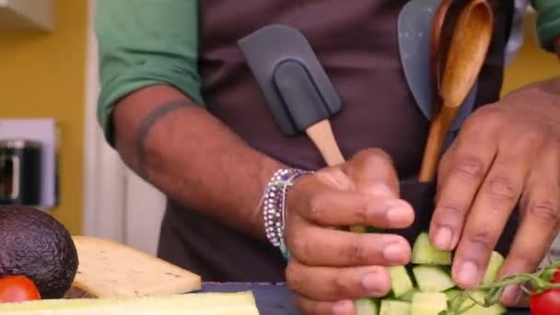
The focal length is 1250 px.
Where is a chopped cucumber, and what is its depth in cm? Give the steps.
Location: (428, 252)
Edge pixels: (414, 245), (450, 263)
Size in the image = sqrt((450 - 414)**2 + (263 - 245)**2) = 40 px
True size ~ 2.8 cm
Depth = focal length * true size / size in the image = 1250 * 2.8 / 40 = 87.5 cm
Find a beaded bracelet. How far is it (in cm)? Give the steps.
Location: (278, 205)
Edge pixels: (273, 245), (284, 169)
Size in the image = sqrt((284 - 273)**2 + (245 - 169)**2) = 77 px
True size ~ 6.0 cm
Depth = focal length * true size / size in the image = 1250 * 6.0 / 77 = 97.4 cm
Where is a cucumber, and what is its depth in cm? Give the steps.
Location: (432, 279)
Edge pixels: (413, 272), (454, 285)
Size in the image = sqrt((454 - 413)**2 + (285 - 272)**2) = 43 px
True size ~ 2.9 cm
Depth = focal length * true size / size in the image = 1250 * 2.9 / 43 = 84.3 cm
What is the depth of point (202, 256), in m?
1.238
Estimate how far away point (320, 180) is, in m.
0.898
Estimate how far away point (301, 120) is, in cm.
115.0
